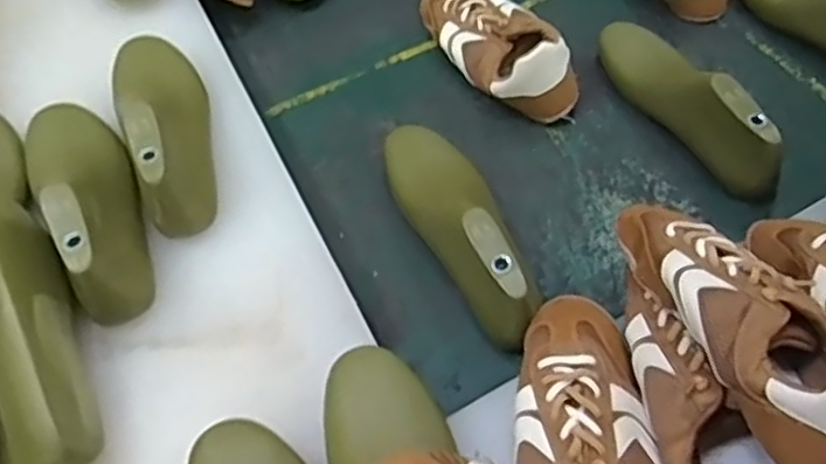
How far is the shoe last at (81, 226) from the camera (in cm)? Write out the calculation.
Edges: (59, 103), (122, 323)
Real size ≈ 19.8 cm
Size in the image = √((122 - 59)² + (323 - 103)²) = 229 px
Focal length ≈ 750 px
Distance from the camera = focal length × real size / size in the image = 750 × 19.8 / 229 = 64.8 cm
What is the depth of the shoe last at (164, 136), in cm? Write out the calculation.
Edges: (143, 35), (197, 234)
Real size ≈ 19.4 cm
Size in the image = √((197 - 143)² + (234 - 35)²) = 206 px
Distance from the camera = focal length × real size / size in the image = 750 × 19.4 / 206 = 70.6 cm
